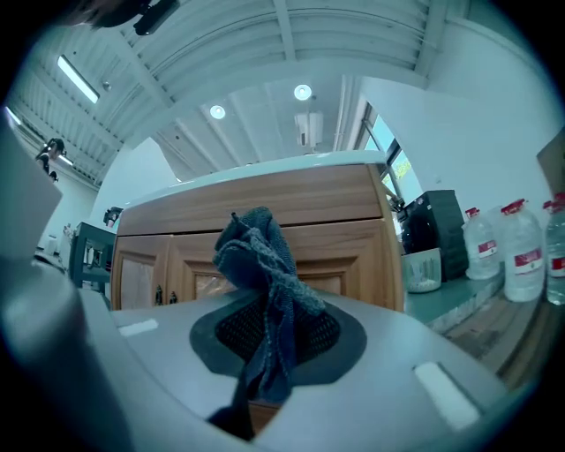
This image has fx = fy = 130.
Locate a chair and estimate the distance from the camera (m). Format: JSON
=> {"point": null, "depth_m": null}
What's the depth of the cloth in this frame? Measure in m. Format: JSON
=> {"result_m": 0.09}
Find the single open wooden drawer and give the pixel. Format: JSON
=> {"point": null}
